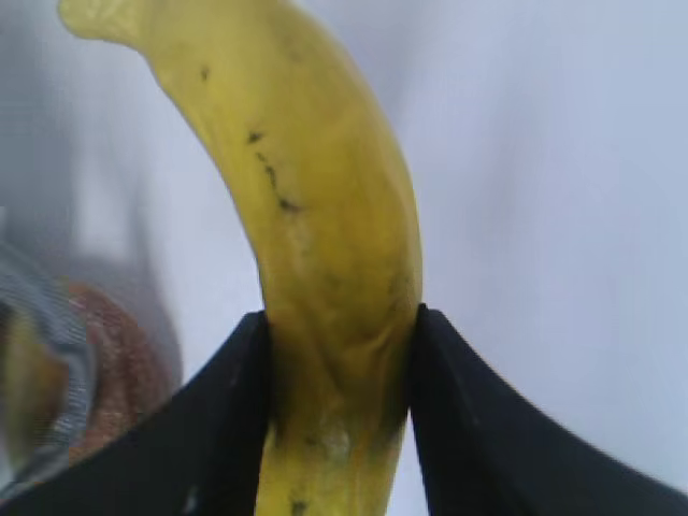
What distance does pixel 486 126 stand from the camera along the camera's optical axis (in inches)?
10.15

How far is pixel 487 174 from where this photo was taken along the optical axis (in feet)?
0.853

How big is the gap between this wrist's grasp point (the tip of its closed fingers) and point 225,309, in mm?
154

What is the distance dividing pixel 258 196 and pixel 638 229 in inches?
9.12

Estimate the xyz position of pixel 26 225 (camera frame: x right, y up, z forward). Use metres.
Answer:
(-0.156, 0.006, 0.259)

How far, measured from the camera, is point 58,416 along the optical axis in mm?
213

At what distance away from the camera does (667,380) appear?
0.881 feet

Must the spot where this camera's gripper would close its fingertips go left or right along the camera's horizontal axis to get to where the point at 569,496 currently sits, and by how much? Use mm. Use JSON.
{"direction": "right", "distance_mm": 25}

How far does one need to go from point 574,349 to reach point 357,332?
8.07 inches

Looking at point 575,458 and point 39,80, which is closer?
point 575,458

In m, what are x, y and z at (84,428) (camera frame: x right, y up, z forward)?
(-0.109, -0.079, 0.221)

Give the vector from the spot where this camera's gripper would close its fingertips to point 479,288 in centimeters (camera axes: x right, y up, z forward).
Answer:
(6.8, 0.0, 14.4)

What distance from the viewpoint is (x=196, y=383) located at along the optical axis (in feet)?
0.288

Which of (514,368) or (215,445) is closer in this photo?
(215,445)

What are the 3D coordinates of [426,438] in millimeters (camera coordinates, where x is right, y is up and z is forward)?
(16, -40, 107)

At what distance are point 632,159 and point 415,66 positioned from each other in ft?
0.380

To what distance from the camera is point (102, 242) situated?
0.260 metres

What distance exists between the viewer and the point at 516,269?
0.868 ft

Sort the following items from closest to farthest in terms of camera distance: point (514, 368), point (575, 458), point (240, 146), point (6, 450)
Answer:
point (575, 458)
point (240, 146)
point (6, 450)
point (514, 368)

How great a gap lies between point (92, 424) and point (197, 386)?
0.560ft

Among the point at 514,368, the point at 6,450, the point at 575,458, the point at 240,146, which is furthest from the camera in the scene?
the point at 514,368

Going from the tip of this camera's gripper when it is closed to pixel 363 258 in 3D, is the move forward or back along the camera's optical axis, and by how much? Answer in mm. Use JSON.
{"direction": "back", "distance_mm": 24}

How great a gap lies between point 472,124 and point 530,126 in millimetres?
28

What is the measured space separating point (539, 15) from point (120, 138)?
20.9cm

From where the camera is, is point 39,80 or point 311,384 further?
point 39,80

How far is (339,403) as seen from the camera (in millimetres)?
103

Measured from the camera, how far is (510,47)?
0.255 meters
